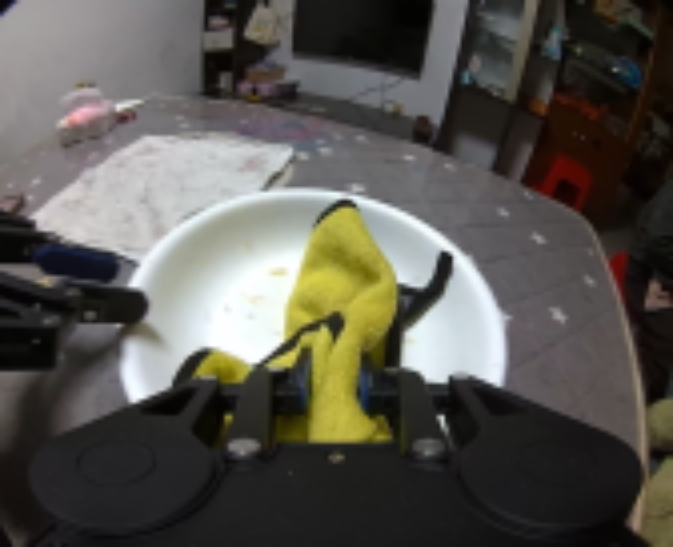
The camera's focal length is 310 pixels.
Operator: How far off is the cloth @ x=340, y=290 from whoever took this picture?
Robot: 16.1 cm
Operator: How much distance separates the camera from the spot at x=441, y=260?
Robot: 21.6 cm
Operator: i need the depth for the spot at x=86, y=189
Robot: 30.5 cm
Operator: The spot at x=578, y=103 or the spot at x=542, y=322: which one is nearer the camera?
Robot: the spot at x=542, y=322
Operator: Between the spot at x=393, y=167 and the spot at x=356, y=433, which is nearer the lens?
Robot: the spot at x=356, y=433
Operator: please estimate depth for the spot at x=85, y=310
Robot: 10.4 cm
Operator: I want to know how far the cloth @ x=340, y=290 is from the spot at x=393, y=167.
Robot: 31.1 cm
